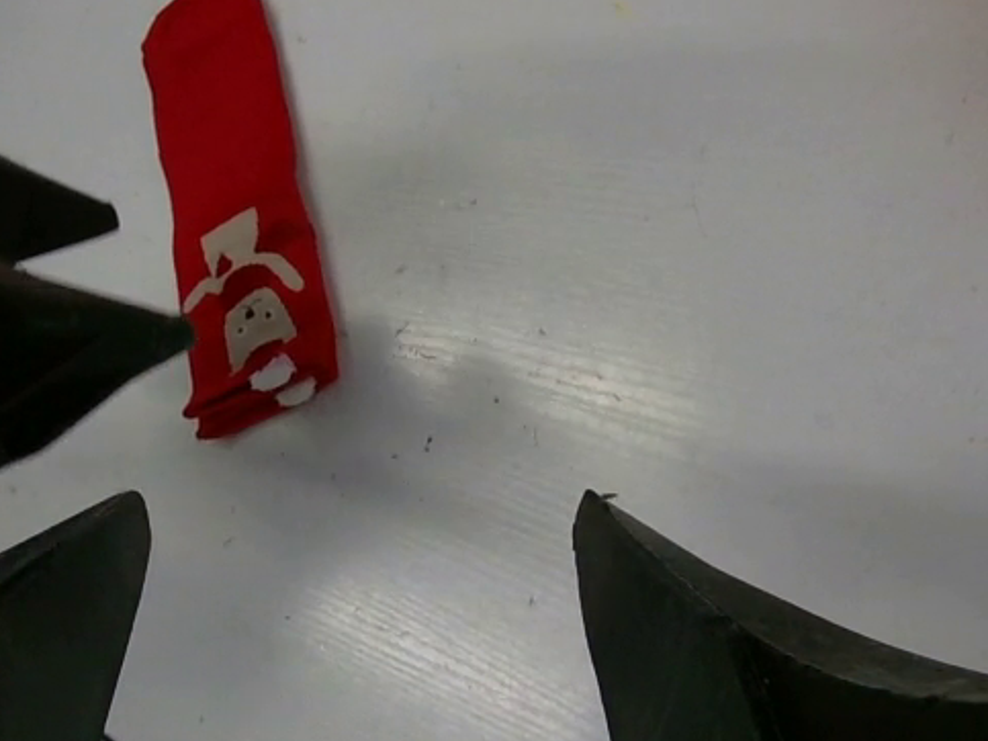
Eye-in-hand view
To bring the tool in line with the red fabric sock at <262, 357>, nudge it left.
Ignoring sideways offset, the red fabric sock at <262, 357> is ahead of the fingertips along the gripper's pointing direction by 173 millimeters.
